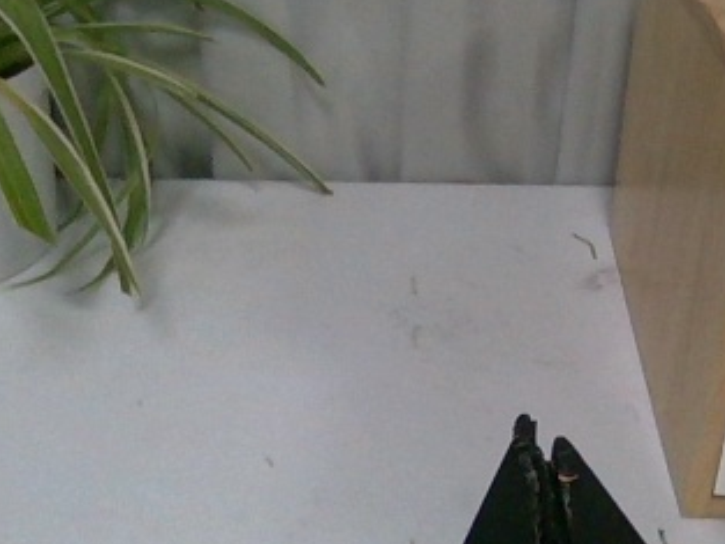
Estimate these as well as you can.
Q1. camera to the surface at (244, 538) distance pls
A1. 42.8 cm

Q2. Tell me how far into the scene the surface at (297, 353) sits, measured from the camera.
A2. 53.8 cm

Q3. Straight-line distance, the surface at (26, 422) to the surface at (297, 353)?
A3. 14.6 cm

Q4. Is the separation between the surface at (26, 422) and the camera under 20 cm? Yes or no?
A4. No

